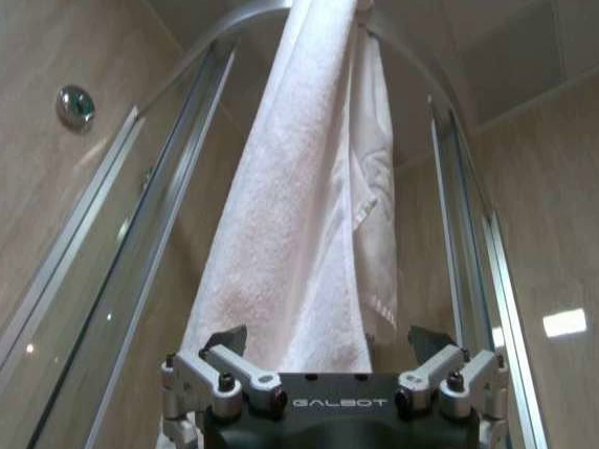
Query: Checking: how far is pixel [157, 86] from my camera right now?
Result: 41.7 inches.
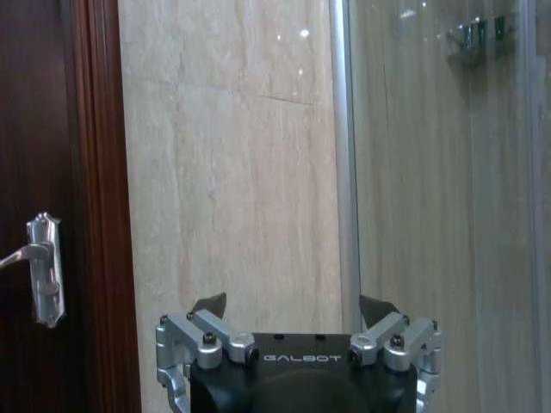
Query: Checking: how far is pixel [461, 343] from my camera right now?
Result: 21.0 inches.
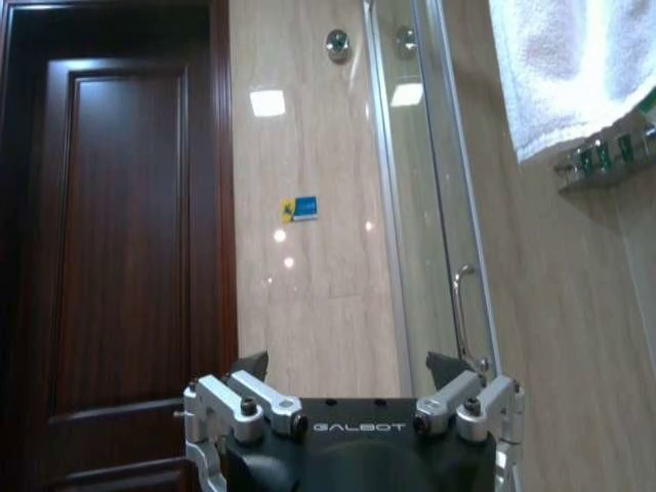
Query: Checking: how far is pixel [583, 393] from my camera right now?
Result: 44.5 inches.
